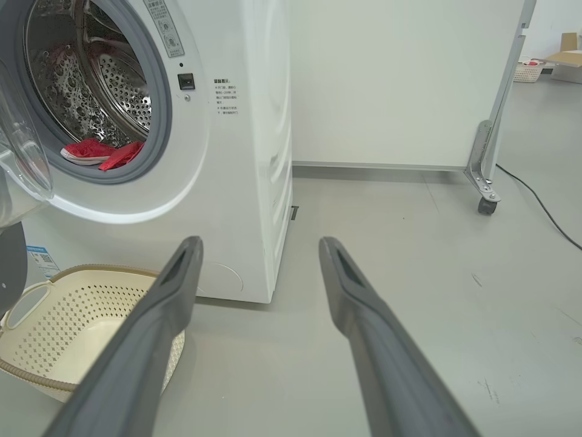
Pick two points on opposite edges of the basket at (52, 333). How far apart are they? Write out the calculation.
Actual span ~ 21.4 cm
Opposite edges: (20, 378), (103, 265)
Span in pixels = sqrt((103 - 20)**2 + (378 - 265)**2) = 140 px
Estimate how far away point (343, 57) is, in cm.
79.6
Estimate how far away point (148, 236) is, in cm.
53.9
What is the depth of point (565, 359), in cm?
44.5
